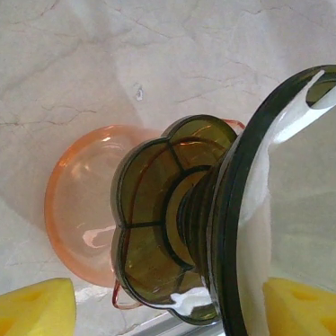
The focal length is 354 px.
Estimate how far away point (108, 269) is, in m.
0.24
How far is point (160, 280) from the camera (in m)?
0.15
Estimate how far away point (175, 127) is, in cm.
16.1
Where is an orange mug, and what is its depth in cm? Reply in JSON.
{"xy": [78, 215], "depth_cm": 22.6}
